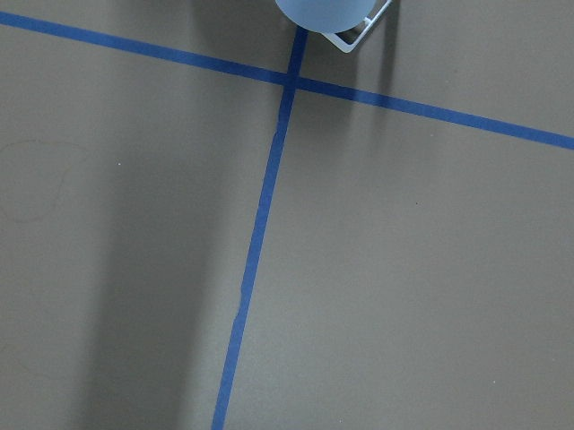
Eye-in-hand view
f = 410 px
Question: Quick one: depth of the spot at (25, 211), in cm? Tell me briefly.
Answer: Looking through the camera, the spot at (25, 211) is about 34.3 cm away.

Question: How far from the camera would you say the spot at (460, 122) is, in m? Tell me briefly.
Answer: The spot at (460, 122) has a depth from the camera of 0.347 m.

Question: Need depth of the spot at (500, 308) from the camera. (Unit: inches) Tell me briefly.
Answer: From the lens, the spot at (500, 308) is about 14.0 in away.

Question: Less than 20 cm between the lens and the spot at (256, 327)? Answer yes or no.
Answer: no

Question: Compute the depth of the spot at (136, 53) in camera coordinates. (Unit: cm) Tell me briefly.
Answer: The distance between the lens and the spot at (136, 53) is 33.9 cm.

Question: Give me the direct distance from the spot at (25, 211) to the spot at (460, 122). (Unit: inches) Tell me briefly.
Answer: The distance separating the spot at (25, 211) and the spot at (460, 122) is roughly 14.6 in.

